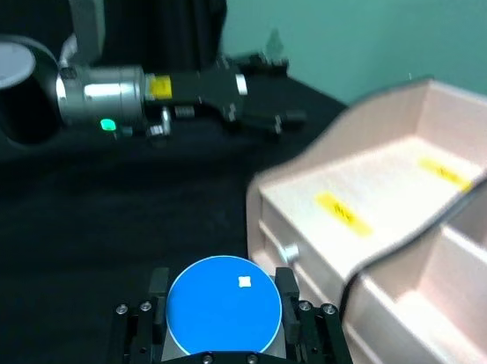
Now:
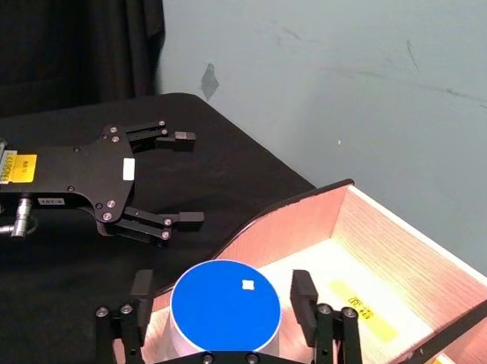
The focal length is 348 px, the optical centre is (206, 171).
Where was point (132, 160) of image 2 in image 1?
[243, 77]
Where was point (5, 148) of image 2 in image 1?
[145, 74]
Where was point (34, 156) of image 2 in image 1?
[168, 78]
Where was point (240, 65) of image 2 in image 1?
[306, 23]
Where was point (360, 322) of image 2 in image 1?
[448, 184]
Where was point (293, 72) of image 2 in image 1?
[361, 18]
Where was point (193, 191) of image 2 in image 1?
hidden
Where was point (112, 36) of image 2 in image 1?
[179, 16]
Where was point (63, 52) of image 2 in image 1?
[137, 34]
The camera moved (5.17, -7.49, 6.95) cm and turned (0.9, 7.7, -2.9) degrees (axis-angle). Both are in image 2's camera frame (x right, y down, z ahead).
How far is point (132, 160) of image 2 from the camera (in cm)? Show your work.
In image 1: (243, 77)
Lens distortion: small
With the camera's turn undone = (243, 77) rotated by (-0.9, -7.7, 2.9) degrees = (201, 84)
Shift in y = 84 − 160 = -76 px
Pixels from centre = 84 − 171 = -87 px
Depth = (focal length × move down − pixels from centre × move ahead) ÷ shift = (348 × (-7.49) − (-87) × 6.95) ÷ (-76) = (-2606.52 − (-604.65)) ÷ (-76) = -2001.87 ÷ (-76) = 26.3 cm
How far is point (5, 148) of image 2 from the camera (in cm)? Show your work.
In image 1: (145, 74)
Lens distortion: small
With the camera's turn undone = (145, 74) rotated by (-0.9, -7.7, 2.9) degrees = (101, 73)
Shift in x = 101 − 5 = 96 px
Pixels from centre = 101 − 206 = -105 px
Depth = (focal length × move right − pixels from centre × move ahead) ÷ shift = (348 × 5.17 − (-105) × 6.95) ÷ 96 = (1799.16 − (-729.75)) ÷ 96 = 2528.91 ÷ 96 = 26.3 cm
